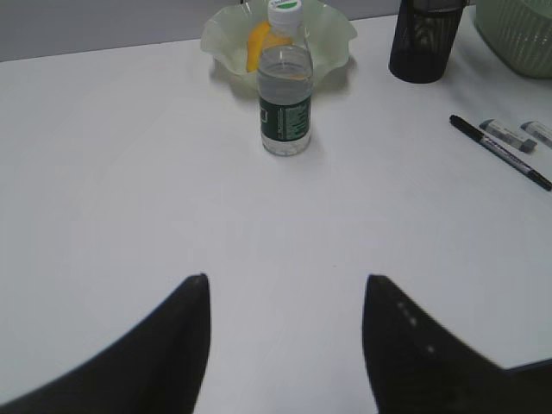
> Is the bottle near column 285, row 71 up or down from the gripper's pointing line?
up
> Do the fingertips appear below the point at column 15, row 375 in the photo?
no
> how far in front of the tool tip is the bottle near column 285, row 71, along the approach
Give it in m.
0.337
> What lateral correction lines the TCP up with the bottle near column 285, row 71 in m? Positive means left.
-0.004
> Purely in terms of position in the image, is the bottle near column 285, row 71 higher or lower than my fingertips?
higher
